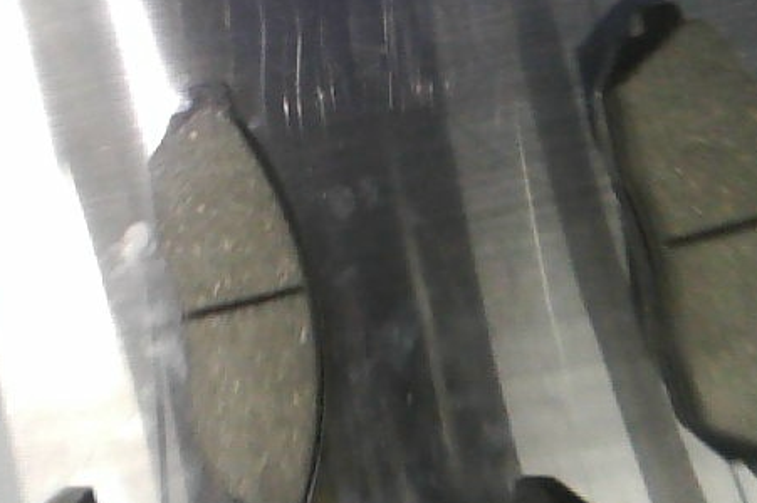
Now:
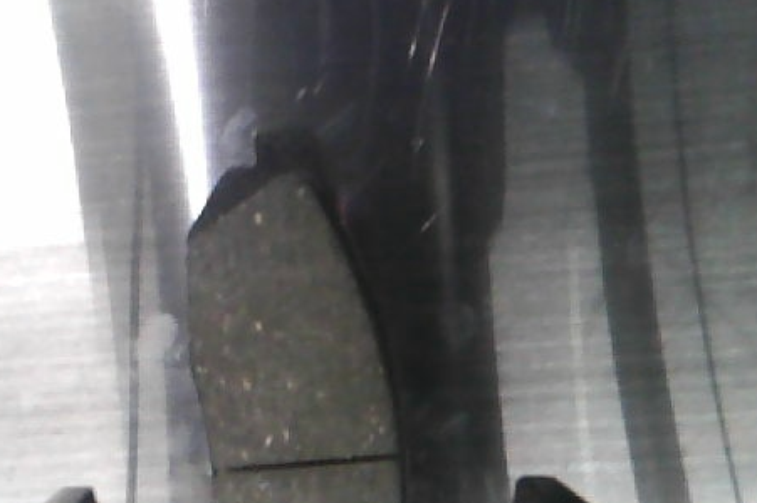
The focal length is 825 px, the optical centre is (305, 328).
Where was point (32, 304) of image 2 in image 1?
[46, 228]
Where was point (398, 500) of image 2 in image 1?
[311, 317]
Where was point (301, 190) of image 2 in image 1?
[219, 112]
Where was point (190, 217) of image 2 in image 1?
[148, 153]
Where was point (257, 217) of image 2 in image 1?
[193, 134]
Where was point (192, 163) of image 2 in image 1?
[144, 117]
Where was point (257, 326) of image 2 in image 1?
[200, 208]
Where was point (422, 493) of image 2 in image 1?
[334, 327]
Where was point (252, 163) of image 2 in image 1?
[189, 107]
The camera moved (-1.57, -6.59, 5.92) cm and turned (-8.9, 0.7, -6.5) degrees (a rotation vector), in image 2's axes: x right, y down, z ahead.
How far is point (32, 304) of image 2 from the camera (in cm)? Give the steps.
In image 1: (46, 228)
Lens distortion: small
With the camera's turn undone = (46, 228) rotated by (8.9, -0.7, 6.5) degrees = (47, 63)
Disparity in y = 63 − 304 = -241 px
Pixels from centre = 63 − 328 = -265 px
Depth = (focal length × move down − pixels from centre × move ahead) ÷ disparity = (825 × (-6.59) − (-265) × 5.92) ÷ (-241) = (-5436.75 − (-1568.8)) ÷ (-241) = -3867.95 ÷ (-241) = 16.0 cm
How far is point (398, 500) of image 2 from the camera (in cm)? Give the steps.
In image 1: (311, 317)
Lens distortion: small
With the camera's turn undone = (311, 317) rotated by (8.9, -0.7, 6.5) degrees = (310, 188)
Disparity in y = 188 − 500 = -312 px
Pixels from centre = 188 − 328 = -140 px
Depth = (focal length × move down − pixels from centre × move ahead) ÷ disparity = (825 × (-6.59) − (-140) × 5.92) ÷ (-312) = (-5436.75 − (-828.8)) ÷ (-312) = -4607.95 ÷ (-312) = 14.8 cm
